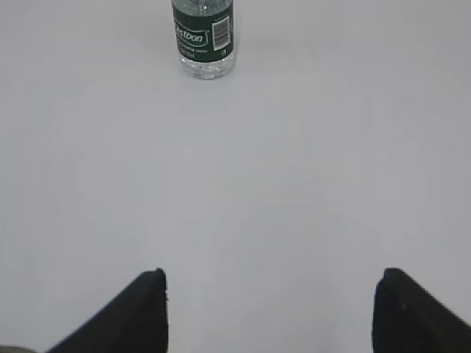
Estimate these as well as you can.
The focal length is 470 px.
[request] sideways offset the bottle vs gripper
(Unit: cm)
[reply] 5.0cm left, roughly.
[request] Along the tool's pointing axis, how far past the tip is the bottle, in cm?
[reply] Approximately 35.4cm.
